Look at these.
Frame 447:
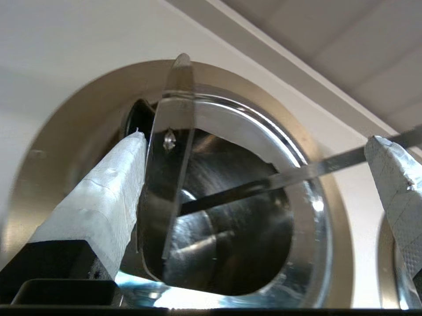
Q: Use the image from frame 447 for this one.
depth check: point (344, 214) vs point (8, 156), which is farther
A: point (344, 214)
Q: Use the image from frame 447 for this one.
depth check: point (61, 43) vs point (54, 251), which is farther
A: Point (61, 43) is more distant.
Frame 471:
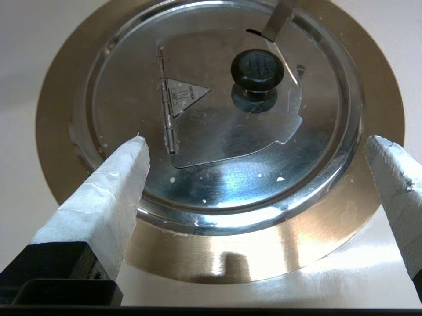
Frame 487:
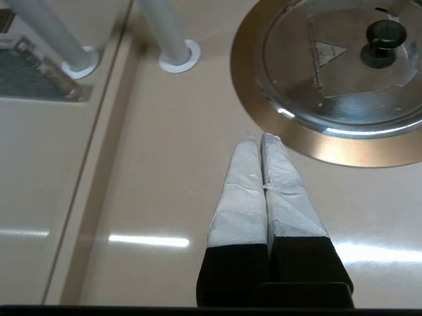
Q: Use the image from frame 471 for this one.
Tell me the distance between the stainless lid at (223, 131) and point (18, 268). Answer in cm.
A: It's about 17.4 cm.
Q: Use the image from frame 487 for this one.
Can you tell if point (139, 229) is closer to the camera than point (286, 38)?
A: yes
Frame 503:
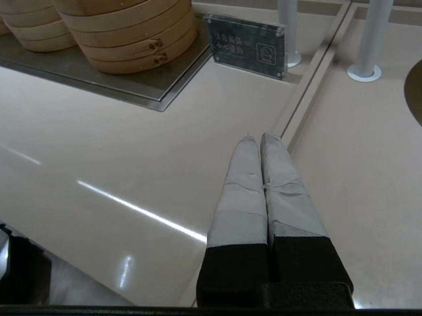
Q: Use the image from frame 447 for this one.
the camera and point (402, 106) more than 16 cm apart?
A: yes
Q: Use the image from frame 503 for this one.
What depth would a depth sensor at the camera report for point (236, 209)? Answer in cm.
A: Its depth is about 8.8 cm.
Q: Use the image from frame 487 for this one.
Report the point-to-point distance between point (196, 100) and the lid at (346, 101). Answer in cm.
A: Somewhere around 17.5 cm.
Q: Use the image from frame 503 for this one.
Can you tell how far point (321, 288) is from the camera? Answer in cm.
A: Around 6.2 cm.
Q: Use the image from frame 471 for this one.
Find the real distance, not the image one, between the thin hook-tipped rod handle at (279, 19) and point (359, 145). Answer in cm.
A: Somewhere around 13.9 cm.
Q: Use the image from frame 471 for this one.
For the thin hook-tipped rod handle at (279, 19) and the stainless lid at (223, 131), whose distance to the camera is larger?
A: That's the thin hook-tipped rod handle.
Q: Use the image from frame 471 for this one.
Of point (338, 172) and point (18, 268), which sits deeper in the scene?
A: Point (338, 172).
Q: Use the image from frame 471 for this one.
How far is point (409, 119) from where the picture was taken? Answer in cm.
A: It's roughly 23.2 cm from the lens.
